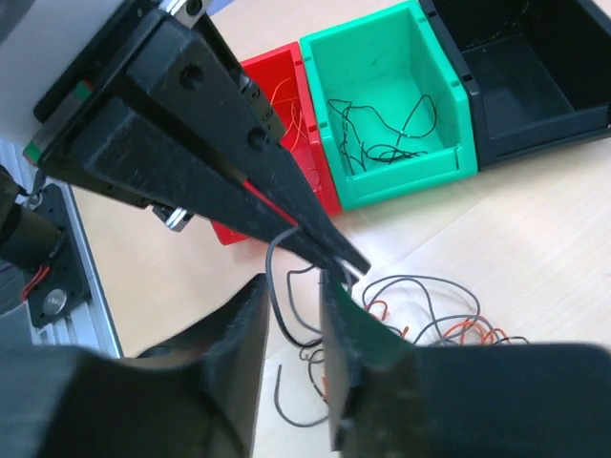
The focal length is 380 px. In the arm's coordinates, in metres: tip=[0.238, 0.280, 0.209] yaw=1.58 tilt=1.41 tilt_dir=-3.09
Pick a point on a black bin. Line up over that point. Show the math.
Black bin: at (531, 59)
Where the gripper would land: (362, 367)
Gap right in the image ≈ 0.202 m
Gap up in the image ≈ 0.288 m
Image right, in the arm's axes = (cos(yaw), sin(yaw)) = (cos(1.58), sin(1.58)) = (-0.009, 1.000)
Image up, in the arm's axes = (-sin(yaw), cos(yaw)) = (-1.000, -0.009)
Move = gap right × image right + gap up × image up = 0.202 × (-0.009, 1.000) + 0.288 × (-1.000, -0.009) = (-0.290, 0.199) m
New position = tip + move = (0.238, 0.280) + (-0.290, 0.199) = (-0.052, 0.479) m
Distance to move = √((-0.290)² + 0.199²) = 0.352 m
Already lined up (within 0.02 m)? 0.352 ≥ 0.02, so no
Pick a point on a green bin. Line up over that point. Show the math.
Green bin: at (393, 114)
Where the gripper would land: (362, 367)
Gap right in the image ≈ 0.056 m
Gap up in the image ≈ 0.251 m
Image right, in the arm's axes = (cos(yaw), sin(yaw)) = (cos(1.58), sin(1.58)) = (-0.009, 1.000)
Image up, in the arm's axes = (-sin(yaw), cos(yaw)) = (-1.000, -0.009)
Move = gap right × image right + gap up × image up = 0.056 × (-0.009, 1.000) + 0.251 × (-1.000, -0.009) = (-0.252, 0.054) m
New position = tip + move = (0.238, 0.280) + (-0.252, 0.054) = (-0.014, 0.334) m
Distance to move = √((-0.252)² + 0.054²) = 0.258 m
Already lined up (within 0.02 m)? 0.258 ≥ 0.02, so no
